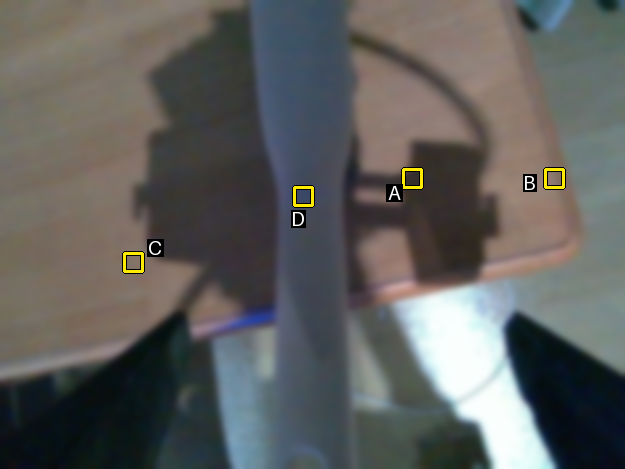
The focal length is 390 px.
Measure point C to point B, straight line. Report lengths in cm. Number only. 21
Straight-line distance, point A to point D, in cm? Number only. 6
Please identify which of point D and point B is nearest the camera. point D
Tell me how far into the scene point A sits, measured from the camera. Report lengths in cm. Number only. 18
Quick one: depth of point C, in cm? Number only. 21
